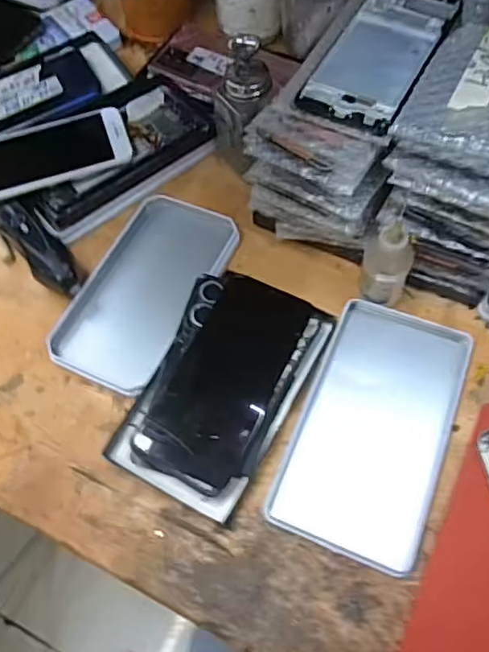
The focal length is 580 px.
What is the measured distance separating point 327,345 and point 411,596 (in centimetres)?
17.7

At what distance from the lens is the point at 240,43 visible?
1.458 feet

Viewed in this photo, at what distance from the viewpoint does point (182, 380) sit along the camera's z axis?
0.42 m

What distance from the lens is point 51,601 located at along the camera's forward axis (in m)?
1.05

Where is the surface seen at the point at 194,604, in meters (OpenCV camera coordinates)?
(-0.032, 0.177, 0.374)

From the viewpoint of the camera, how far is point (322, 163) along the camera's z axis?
15.63 inches

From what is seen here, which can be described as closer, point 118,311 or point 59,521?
point 59,521

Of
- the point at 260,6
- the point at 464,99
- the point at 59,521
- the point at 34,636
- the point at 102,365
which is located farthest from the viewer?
the point at 34,636

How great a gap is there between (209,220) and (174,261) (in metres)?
0.05

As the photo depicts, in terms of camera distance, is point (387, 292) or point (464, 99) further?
point (387, 292)

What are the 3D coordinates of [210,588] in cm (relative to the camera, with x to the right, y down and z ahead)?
(-2.2, 16.9, 37.8)

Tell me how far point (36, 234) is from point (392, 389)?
0.32 metres

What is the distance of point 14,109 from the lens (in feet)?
1.82

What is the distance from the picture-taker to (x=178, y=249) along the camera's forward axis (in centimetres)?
51.3

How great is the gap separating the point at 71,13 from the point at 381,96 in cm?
41.8

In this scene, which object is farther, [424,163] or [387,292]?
[387,292]

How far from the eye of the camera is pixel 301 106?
0.40m

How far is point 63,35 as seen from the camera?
62.0 centimetres

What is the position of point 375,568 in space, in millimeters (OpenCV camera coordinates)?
(83, 154, 369)

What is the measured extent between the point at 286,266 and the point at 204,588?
25.4 cm

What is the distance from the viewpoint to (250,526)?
0.40m

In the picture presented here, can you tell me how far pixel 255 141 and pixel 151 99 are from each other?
179mm

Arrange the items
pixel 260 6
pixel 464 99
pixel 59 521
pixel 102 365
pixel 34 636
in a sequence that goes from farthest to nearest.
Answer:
1. pixel 34 636
2. pixel 260 6
3. pixel 102 365
4. pixel 59 521
5. pixel 464 99
